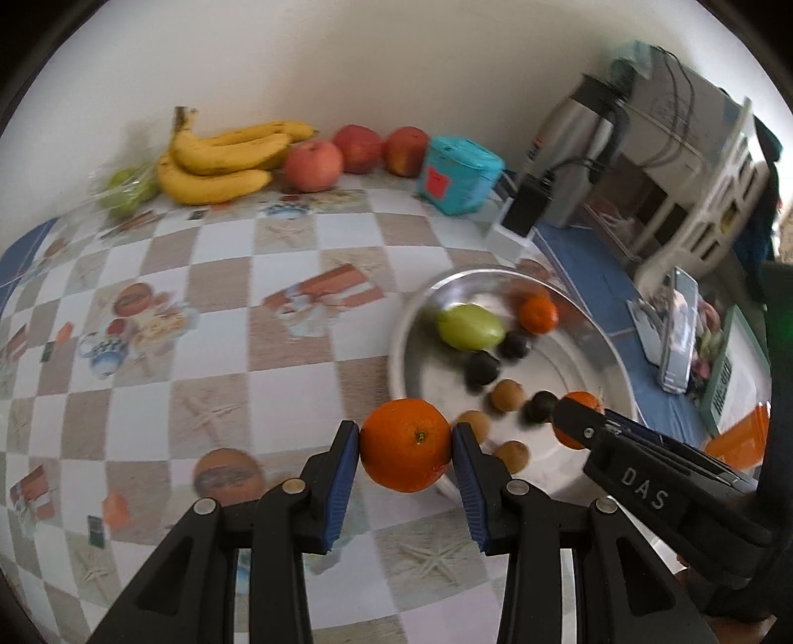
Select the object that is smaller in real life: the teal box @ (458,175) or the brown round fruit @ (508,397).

brown round fruit

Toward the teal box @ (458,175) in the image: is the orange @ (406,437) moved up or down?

up

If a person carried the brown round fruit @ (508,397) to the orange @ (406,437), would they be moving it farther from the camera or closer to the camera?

closer

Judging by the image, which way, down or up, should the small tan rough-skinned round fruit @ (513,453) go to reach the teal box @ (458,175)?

up

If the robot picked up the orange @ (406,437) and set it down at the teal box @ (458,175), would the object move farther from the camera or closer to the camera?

farther

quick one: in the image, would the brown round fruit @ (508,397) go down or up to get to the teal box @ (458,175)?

up

